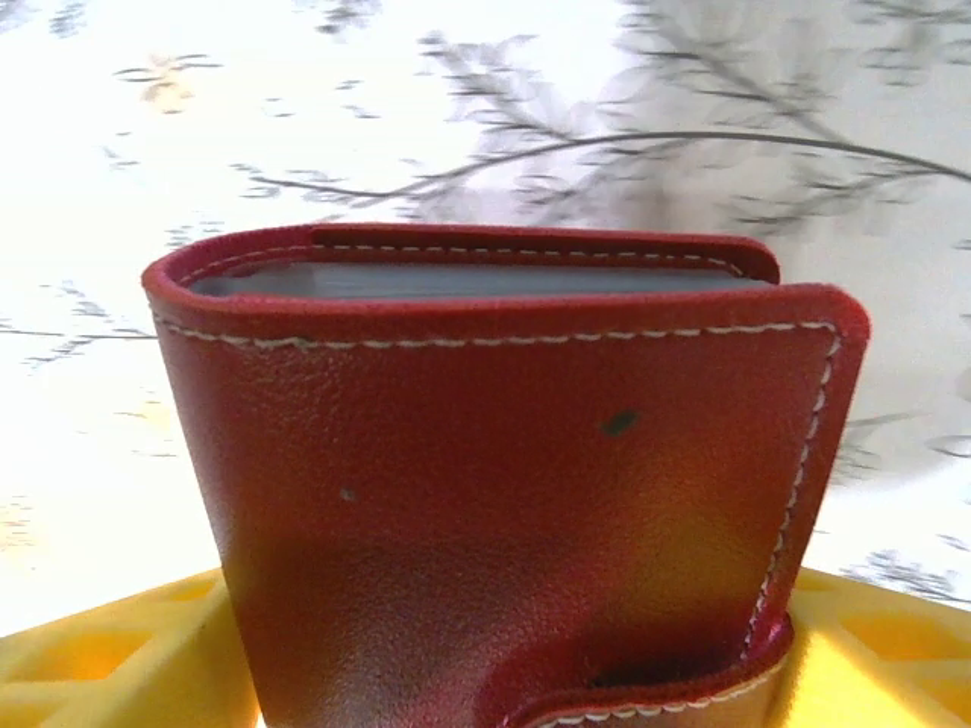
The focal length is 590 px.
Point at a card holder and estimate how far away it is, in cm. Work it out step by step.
Location: (504, 504)
Endpoints: (197, 476), (827, 476)
Span in the image = 827 - 197 = 630 px
Physical span ~ 7.2 cm
Depth = focal length * physical span / span in the image = 590 * 7.2 / 630 = 6.7 cm
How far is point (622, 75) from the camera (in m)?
0.09
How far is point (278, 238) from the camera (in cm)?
7.9
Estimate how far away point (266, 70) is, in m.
0.10
